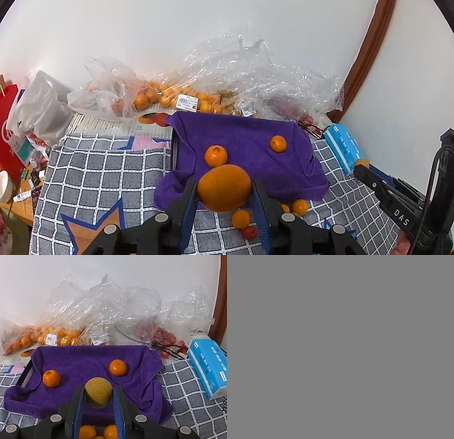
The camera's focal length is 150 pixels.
range the checked grey cloth located at (203, 417) to the small yellow-green round fruit located at (98, 392):
26.4 centimetres
distance camera to the spot at (97, 405):
10.9 centimetres
the spot at (138, 358) farther than the checked grey cloth located at (203, 417) by:
13.9 centimetres
the small yellow-green round fruit located at (98, 392) depth value:
11.0 centimetres
the spot at (119, 416)-the spot at (73, 330) closer to camera:
The spot at (119, 416)
